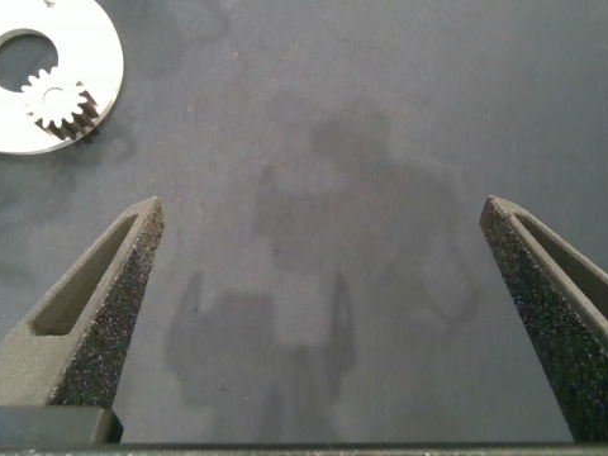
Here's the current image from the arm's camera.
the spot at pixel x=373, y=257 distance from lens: 12.1 inches
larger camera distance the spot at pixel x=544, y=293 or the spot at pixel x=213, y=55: the spot at pixel x=213, y=55
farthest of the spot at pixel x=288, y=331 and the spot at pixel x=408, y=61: the spot at pixel x=408, y=61
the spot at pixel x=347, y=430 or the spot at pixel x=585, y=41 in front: the spot at pixel x=347, y=430
